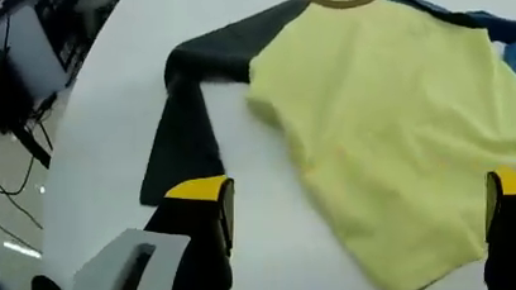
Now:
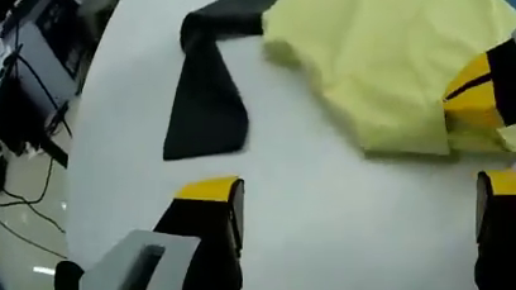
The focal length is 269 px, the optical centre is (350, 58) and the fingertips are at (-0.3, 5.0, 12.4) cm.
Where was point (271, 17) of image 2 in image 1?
[259, 65]
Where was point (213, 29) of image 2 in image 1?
[198, 71]
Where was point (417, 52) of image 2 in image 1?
[408, 124]
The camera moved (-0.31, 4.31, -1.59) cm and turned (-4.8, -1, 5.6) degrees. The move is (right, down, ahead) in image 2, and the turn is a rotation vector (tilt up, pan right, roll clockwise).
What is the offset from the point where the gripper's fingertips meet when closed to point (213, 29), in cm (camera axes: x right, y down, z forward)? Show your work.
Match in image 1: (198, 71)
Lens distortion: too large to triangulate
Depth ≈ 29.0 cm
Right of the camera ≈ -16.4 cm
Down from the camera ≈ -3.4 cm
Offset = (right, down, depth) − fingertips = (-16.4, -3.4, 29.0) − (-0.3, 5.0, 12.4) = (-16.1, -8.4, 16.6) cm
Is that point where the fingertips would close? no
